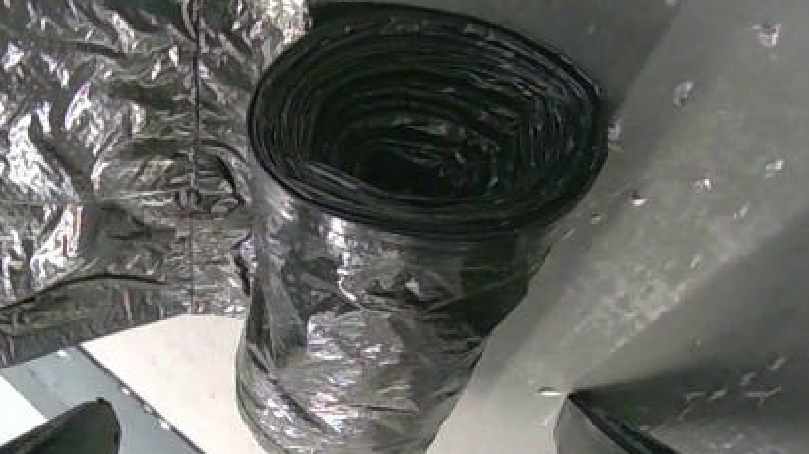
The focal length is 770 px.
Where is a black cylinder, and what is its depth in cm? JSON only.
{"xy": [428, 146], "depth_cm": 10.5}
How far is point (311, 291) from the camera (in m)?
0.095
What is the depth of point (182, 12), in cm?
9.7
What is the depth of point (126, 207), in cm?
10.9
